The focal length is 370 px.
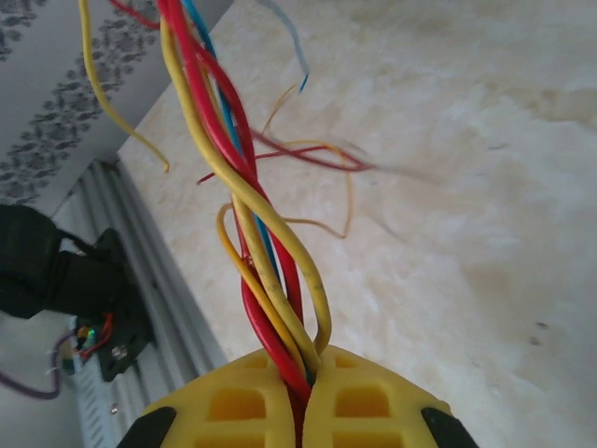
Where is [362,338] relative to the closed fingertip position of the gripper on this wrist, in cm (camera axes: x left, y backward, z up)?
(-3.9, -13.6, -3.4)

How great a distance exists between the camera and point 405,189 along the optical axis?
25.5cm

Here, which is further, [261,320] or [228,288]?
[228,288]

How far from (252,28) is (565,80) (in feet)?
1.28

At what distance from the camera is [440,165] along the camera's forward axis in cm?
24.5

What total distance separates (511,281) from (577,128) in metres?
0.10

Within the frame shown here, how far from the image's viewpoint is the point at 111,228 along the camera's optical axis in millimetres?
476

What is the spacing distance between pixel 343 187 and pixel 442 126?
8.3cm

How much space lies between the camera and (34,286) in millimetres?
320

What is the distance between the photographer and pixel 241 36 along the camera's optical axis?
49.4cm

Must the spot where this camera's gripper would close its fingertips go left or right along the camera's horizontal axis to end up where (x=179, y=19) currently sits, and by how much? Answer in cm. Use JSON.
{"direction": "left", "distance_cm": 2.5}

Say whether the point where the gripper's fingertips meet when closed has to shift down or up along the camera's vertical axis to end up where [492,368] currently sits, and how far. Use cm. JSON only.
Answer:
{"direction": "down", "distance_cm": 3.5}

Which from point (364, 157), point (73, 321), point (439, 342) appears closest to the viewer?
point (439, 342)

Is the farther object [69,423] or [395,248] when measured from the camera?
[69,423]

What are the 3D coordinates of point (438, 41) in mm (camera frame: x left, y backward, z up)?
(-112, -290, 148)

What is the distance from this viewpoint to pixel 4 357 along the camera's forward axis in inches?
20.72

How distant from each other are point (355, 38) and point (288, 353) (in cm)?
34.8

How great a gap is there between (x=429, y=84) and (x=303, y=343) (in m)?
0.26

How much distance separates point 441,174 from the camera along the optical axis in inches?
9.56

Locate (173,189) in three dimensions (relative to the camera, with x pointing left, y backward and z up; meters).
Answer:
(0.147, -0.432, 0.045)

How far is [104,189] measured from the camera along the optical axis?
0.56 metres

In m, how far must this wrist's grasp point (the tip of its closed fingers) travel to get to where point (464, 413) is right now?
0.14

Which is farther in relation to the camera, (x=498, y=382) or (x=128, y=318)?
(x=128, y=318)

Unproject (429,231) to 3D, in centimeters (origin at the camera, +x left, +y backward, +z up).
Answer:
(-8.3, -23.2, -0.3)

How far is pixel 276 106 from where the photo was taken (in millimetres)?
381

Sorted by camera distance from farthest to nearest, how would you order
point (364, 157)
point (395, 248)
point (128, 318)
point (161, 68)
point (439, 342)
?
1. point (161, 68)
2. point (128, 318)
3. point (364, 157)
4. point (395, 248)
5. point (439, 342)

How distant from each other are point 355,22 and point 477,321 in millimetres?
305
